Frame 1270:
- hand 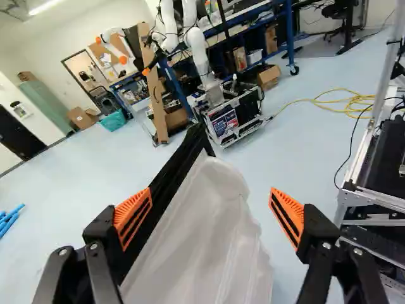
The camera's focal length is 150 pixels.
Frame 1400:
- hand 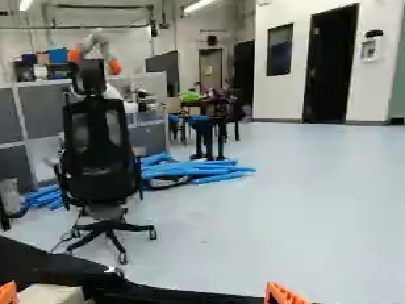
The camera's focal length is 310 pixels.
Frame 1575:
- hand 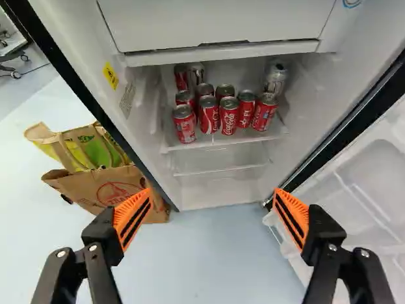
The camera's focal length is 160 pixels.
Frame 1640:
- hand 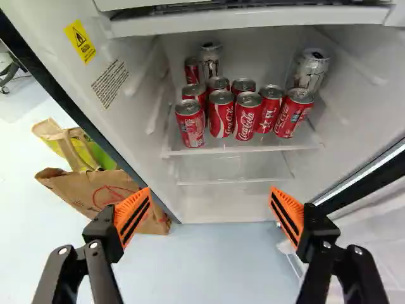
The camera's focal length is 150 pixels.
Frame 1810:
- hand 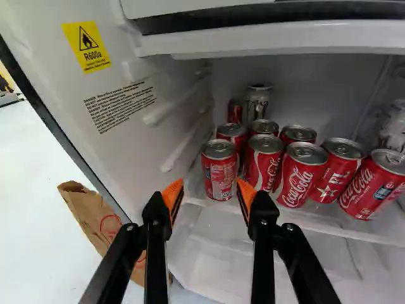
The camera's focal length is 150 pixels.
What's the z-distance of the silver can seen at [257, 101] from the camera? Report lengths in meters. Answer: 0.31 m
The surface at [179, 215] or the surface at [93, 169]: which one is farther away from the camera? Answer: the surface at [179, 215]
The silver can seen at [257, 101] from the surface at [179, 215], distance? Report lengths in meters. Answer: 0.29 m
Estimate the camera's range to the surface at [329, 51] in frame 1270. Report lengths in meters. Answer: 2.51 m
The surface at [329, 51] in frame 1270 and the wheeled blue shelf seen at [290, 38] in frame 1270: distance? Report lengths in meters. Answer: 1.03 m
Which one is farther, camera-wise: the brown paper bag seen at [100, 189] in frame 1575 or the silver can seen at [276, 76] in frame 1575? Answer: the brown paper bag
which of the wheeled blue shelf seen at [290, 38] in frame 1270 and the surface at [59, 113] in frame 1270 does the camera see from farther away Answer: the surface at [59, 113] in frame 1270
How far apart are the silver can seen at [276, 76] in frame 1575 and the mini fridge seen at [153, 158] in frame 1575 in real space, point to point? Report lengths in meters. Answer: 0.38 m
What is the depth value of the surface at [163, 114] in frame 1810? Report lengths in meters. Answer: 0.22 m
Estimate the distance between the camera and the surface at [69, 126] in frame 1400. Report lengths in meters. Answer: 1.75 m
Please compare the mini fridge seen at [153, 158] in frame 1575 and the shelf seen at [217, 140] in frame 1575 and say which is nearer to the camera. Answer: the mini fridge
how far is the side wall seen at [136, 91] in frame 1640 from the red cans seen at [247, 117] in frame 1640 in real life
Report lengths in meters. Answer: 0.21 m
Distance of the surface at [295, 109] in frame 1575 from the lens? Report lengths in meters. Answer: 0.41 m
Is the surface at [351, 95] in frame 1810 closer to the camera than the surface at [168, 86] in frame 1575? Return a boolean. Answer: true
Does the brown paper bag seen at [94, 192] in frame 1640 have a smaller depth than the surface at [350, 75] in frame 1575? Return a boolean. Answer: false
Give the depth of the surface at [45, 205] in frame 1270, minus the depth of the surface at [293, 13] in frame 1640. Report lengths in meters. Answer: 1.90 m
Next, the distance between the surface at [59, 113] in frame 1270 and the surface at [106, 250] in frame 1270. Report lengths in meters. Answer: 6.66 m
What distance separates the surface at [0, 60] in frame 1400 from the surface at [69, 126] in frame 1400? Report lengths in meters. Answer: 5.91 m
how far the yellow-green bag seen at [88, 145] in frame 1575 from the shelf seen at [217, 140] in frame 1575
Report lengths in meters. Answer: 0.65 m
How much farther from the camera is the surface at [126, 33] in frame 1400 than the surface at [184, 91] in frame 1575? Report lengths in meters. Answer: 7.18 m
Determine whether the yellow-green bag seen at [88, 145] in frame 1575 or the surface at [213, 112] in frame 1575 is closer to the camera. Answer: the surface at [213, 112] in frame 1575
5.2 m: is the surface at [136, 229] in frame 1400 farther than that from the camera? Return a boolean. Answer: false
